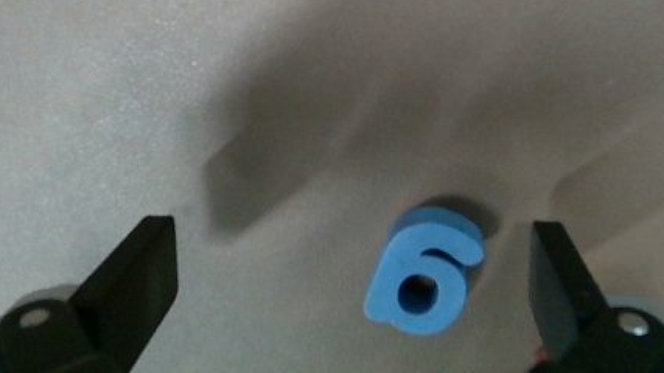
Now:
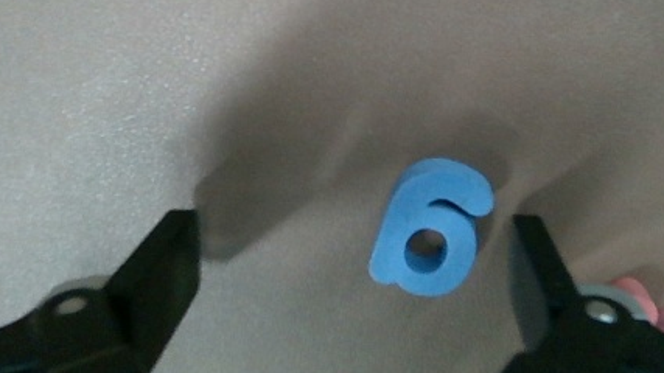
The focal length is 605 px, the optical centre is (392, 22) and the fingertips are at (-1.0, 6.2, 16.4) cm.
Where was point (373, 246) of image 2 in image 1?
[370, 285]
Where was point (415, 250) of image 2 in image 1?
[409, 291]
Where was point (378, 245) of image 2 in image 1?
[374, 286]
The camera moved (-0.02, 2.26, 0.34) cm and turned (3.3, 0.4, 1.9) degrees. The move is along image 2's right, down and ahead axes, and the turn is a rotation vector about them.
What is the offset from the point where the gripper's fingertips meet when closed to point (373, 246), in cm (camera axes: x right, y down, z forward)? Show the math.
In image 1: (370, 285)
Lens distortion: small
Corrected for the turn = (370, 285) rotated by (-3.3, -0.4, -1.9) degrees = (375, 328)
Shift in y = 328 - 246 = 82 px
Pixels from centre = 328 - 22 = 306 px
Depth = (focal length * move down - pixels from centre * move ahead) / shift = (605 * 2.26 - 306 * 0.34) / 82 = (1367.3 - 104.04) / 82 = 1263.26 / 82 = 15.4 cm
Right of the camera = (x - centre x) * depth / focal length = (373 - 392) * 15.4 / 605 = -0.5 cm
Down from the camera = (y - centre y) * depth / focal length = (246 - 22) * 15.4 / 605 = 5.7 cm
Offset = (right, down, depth) - fingertips = (-0.5, 5.7, 15.4) - (-1.0, 6.2, 16.4) = (0.5, -0.5, -1.0) cm
If I closed now, would that point be between the fingertips? yes
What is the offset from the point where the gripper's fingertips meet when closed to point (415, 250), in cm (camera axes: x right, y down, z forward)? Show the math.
In image 1: (409, 291)
Lens distortion: small
Corrected for the turn = (409, 291) rotated by (-3.3, -0.4, -1.9) degrees = (415, 333)
Shift in y = 333 - 250 = 83 px
Pixels from centre = 333 - 22 = 311 px
Depth = (focal length * move down - pixels from centre * move ahead) / shift = (605 * 2.26 - 311 * 0.34) / 83 = (1367.3 - 105.74) / 83 = 1261.56 / 83 = 15.2 cm
Right of the camera = (x - centre x) * depth / focal length = (415 - 392) * 15.2 / 605 = 0.6 cm
Down from the camera = (y - centre y) * depth / focal length = (250 - 22) * 15.2 / 605 = 5.7 cm
Offset = (right, down, depth) - fingertips = (0.6, 5.7, 15.2) - (-1.0, 6.2, 16.4) = (1.6, -0.5, -1.2) cm
If I closed now, would that point be between the fingertips? yes
